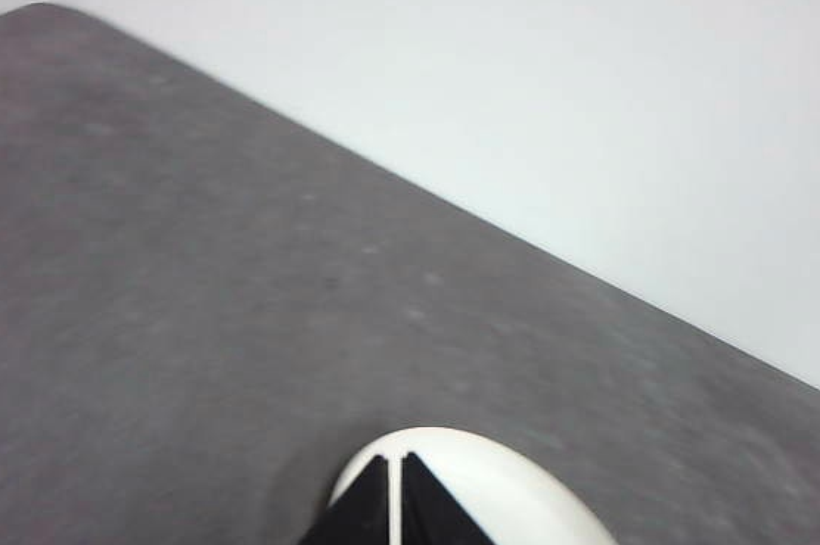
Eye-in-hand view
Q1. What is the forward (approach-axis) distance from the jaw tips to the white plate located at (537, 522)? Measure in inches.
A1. 9.5

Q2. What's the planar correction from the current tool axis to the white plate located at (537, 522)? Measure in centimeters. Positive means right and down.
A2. (8.7, 19.8)

